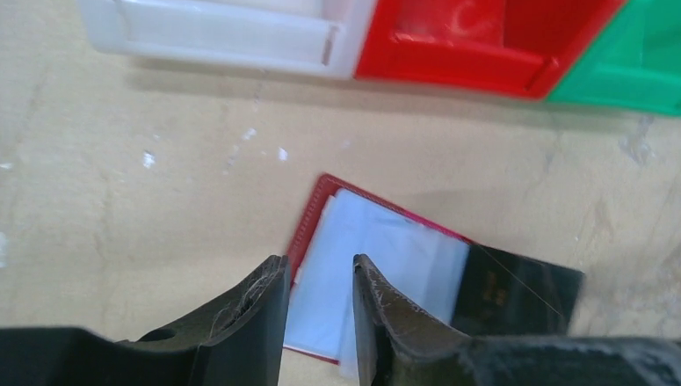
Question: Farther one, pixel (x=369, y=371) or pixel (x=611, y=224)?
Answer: Pixel (x=611, y=224) is further.

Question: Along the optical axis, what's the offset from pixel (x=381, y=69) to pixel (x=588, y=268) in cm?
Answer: It's 8.9 centimeters farther away.

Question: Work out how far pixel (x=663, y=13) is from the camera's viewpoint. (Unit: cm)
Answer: 26.3 centimeters, roughly.

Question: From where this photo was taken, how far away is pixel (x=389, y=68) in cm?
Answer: Looks like 19.3 centimeters.

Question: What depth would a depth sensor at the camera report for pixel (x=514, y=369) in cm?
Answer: About 3.0 centimeters.

